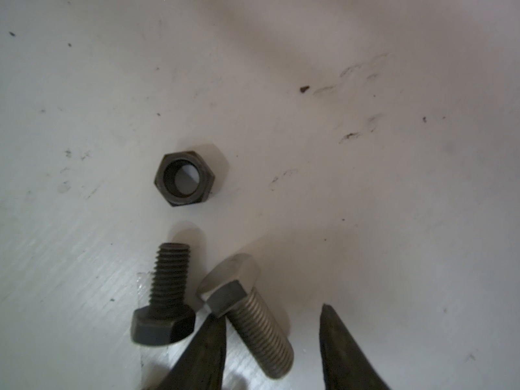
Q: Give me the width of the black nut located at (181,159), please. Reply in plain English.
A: I'd estimate 2.3 centimetres.
